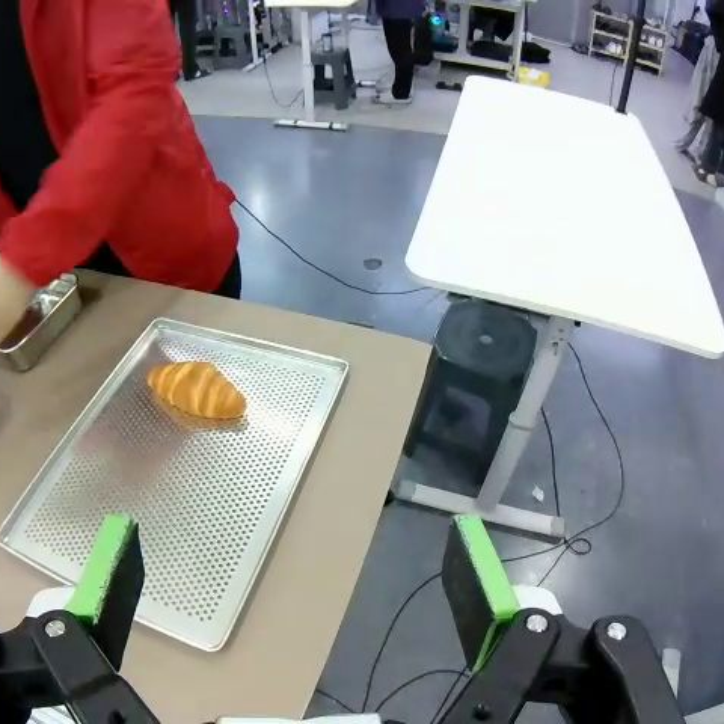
Rotating the image by a half turn, which half holds the croissant, right or left?
right
Which image direction, right or left, takes a centred tool away from the croissant?
right
